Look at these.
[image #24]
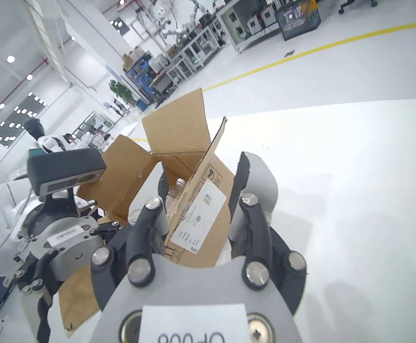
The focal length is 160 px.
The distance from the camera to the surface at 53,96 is 20 ft.
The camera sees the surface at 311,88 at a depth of 4 ft.
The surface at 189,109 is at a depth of 1 ft.
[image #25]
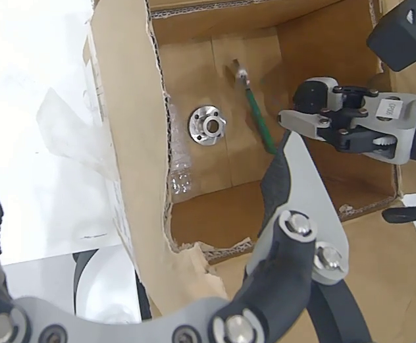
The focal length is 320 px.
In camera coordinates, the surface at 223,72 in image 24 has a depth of 10 ft.
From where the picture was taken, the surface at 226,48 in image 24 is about 14 ft away.
